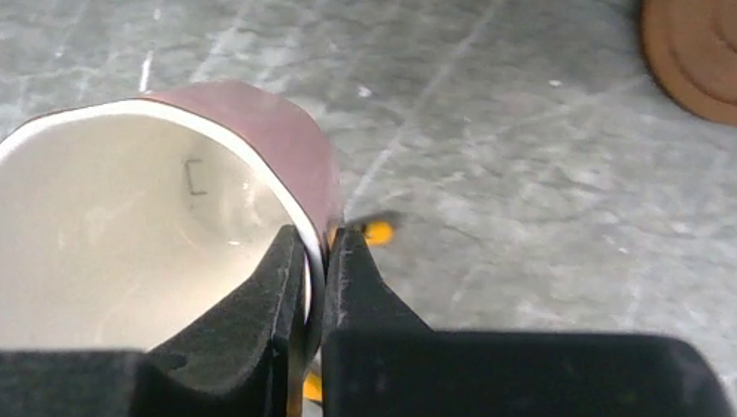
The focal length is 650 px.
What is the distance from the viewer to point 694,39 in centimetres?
31.2

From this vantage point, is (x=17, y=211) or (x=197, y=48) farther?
(x=197, y=48)

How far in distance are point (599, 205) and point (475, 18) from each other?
0.12 meters

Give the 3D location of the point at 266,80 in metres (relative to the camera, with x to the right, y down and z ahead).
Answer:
(-0.055, -0.068, 0.336)

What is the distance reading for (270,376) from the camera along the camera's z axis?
6.5 cm

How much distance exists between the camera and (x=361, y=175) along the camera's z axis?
1.132 ft

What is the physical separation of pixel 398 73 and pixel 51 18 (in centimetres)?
18.9

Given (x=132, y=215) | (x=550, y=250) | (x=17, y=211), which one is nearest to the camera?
(x=17, y=211)

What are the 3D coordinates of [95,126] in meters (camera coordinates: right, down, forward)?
(-0.064, -0.019, 0.148)

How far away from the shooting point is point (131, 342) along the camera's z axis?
0.572 ft

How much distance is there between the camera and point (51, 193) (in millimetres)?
152

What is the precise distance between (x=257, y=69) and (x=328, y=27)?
0.143ft

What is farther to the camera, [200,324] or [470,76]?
[470,76]

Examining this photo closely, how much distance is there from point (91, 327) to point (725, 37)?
310mm

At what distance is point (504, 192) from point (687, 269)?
0.10 m

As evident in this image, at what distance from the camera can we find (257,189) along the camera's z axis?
212 millimetres

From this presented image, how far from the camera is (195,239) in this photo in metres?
0.21

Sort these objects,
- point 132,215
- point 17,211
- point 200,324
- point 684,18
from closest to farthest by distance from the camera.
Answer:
1. point 200,324
2. point 17,211
3. point 132,215
4. point 684,18

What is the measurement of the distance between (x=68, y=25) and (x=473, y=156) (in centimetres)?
22.8

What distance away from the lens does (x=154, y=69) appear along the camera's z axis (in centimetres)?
33.8

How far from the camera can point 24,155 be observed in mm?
133

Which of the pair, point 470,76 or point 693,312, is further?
point 693,312

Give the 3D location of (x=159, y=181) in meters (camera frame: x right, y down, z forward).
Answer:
(-0.065, -0.008, 0.196)
